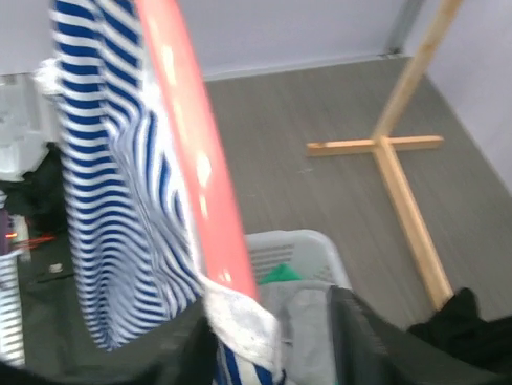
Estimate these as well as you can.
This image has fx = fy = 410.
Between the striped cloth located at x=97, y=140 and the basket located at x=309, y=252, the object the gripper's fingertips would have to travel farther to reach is the basket.
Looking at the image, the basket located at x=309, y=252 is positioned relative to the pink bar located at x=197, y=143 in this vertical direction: down.
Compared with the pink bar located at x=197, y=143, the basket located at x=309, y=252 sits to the right in the photo.
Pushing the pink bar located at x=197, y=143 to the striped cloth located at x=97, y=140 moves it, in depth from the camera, farther
